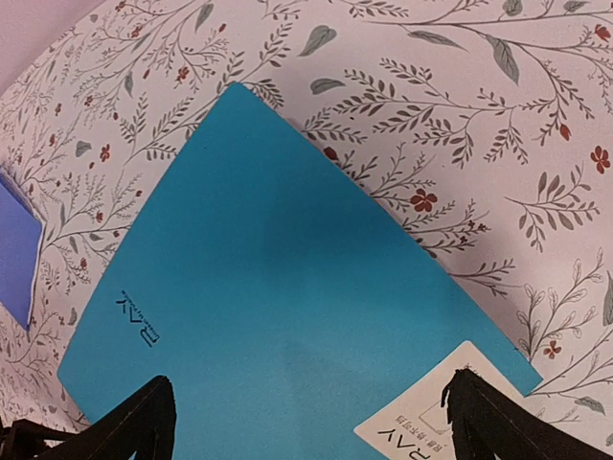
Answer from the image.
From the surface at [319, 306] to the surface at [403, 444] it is 3.9 inches.
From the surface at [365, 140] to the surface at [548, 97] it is 5.0 inches.
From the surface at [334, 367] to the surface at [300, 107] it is 6.4 inches.
